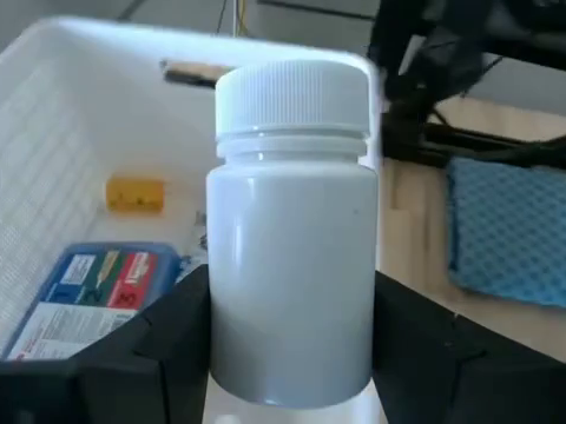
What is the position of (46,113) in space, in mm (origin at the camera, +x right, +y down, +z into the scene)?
(-224, -94, 343)

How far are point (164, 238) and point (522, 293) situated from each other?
1.263 feet

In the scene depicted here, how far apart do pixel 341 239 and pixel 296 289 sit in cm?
1.4

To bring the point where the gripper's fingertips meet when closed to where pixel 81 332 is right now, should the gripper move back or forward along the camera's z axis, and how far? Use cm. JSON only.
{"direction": "forward", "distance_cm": 18.9}

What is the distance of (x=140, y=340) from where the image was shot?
62mm

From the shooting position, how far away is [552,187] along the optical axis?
0.499m

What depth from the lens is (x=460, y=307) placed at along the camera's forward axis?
1.334 ft

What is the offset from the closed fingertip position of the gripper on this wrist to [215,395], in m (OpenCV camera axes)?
(-0.059, 0.137, 0.211)

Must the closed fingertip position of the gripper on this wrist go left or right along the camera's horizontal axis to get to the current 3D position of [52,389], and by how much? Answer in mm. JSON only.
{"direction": "left", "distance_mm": 22}

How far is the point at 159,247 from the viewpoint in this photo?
0.349 metres

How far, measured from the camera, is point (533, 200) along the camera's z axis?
1.591 feet

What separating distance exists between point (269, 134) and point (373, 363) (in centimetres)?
5.9

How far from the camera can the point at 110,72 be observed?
0.348 meters

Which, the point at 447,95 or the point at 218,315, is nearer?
the point at 218,315

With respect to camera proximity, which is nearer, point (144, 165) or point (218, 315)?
point (218, 315)

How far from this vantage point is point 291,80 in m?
0.079

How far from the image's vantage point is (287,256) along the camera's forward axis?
0.259ft

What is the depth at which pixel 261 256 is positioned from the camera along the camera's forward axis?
3.15 inches

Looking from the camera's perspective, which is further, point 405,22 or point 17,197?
point 405,22

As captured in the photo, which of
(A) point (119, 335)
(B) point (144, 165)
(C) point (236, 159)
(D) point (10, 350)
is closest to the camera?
(A) point (119, 335)

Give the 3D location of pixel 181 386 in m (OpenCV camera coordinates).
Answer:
(-0.019, 0.032, 0.068)

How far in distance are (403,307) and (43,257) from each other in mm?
388

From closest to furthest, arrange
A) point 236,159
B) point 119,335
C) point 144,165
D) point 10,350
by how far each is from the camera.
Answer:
1. point 119,335
2. point 236,159
3. point 10,350
4. point 144,165

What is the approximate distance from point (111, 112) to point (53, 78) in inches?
2.43

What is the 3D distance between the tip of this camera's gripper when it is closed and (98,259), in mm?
298

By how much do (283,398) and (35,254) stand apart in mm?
366

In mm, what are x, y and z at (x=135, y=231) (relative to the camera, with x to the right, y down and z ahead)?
(-168, 22, 420)
